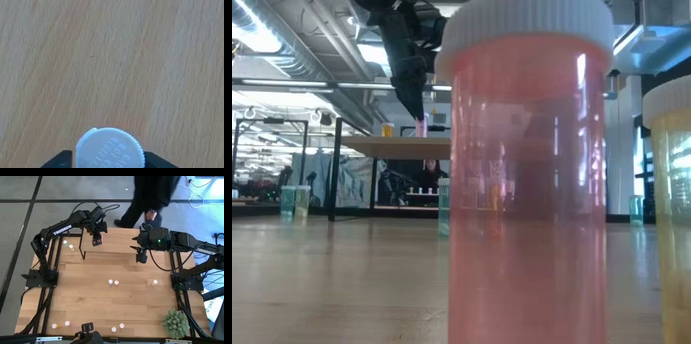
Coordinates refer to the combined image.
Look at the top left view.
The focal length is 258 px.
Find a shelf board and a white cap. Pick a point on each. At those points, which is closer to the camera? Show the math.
Shelf board: at (185, 67), depth ≈ 15.4 cm
White cap: at (109, 162), depth ≈ 9.8 cm
Depths: 9.8 < 15.4
Answer: white cap
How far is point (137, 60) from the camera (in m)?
0.16
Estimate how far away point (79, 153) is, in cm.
10.1
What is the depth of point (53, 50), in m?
0.16
